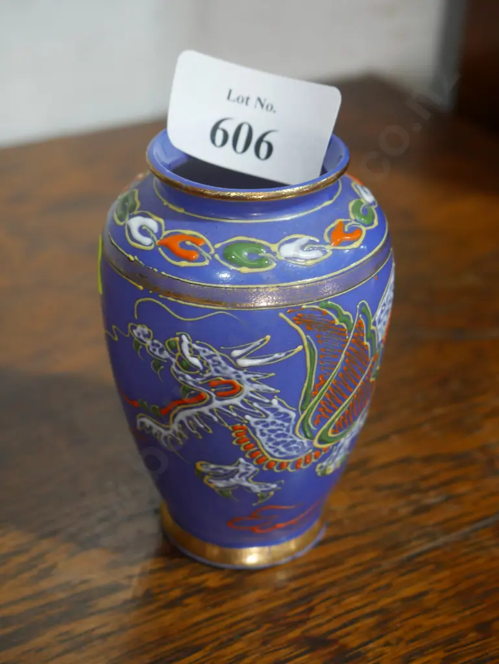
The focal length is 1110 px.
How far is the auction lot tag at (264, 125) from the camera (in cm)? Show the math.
Edges: (169, 100), (329, 142)
Actual span ≈ 4.6 cm
Span in the image = √((329 − 169)² + (142 − 100)²) = 165 px
Depth = focal length × actual span ÷ span in the image = 1110 × 4.6 ÷ 165 = 30.9 cm
